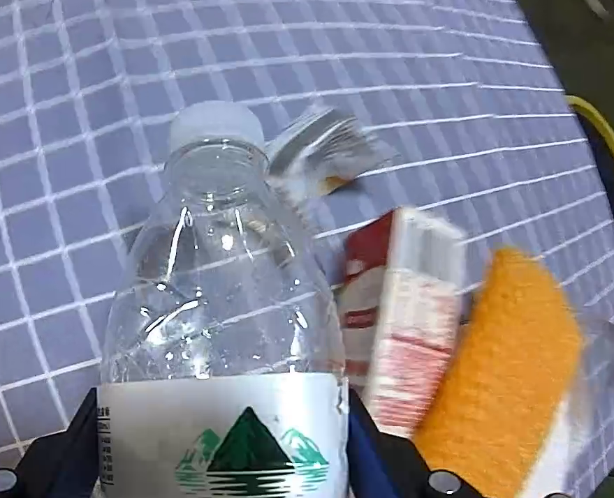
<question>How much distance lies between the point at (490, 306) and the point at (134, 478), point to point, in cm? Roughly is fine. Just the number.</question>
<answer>16</answer>
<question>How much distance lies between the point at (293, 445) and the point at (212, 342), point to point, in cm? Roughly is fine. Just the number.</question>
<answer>3</answer>
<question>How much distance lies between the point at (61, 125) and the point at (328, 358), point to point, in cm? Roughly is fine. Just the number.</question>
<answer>18</answer>
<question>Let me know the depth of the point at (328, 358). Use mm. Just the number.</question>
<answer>95</answer>
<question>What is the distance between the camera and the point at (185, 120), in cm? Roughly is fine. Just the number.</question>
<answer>12</answer>
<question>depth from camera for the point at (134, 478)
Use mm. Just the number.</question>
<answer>76</answer>
